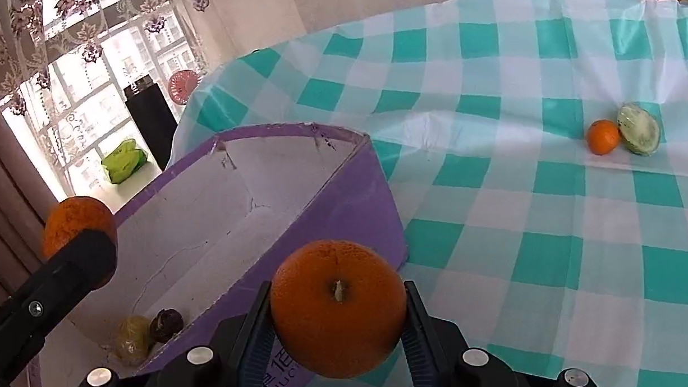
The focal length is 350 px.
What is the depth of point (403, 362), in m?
0.23
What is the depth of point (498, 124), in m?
0.38
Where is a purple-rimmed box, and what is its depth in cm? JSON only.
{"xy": [211, 230], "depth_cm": 42.7}
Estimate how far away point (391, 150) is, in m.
0.43
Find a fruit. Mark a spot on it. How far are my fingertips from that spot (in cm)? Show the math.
Where the fingertips would meet: pixel (339, 301), depth ≈ 12.9 cm
Fruit: pixel (335, 298), depth ≈ 9.4 cm
Ahead = object depth - fingertip depth = 9.4 - 12.9 = -3.5 cm
Right of the fingertips ≈ -0.1 cm
Down from the fingertips ≈ -1.1 cm
Straight-line distance = √(ahead² + right² + down²) = √((-3.5)² + (-0.1)² + (-1.1)²) = 3.7 cm
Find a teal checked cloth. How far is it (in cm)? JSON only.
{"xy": [625, 268], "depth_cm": 19.9}
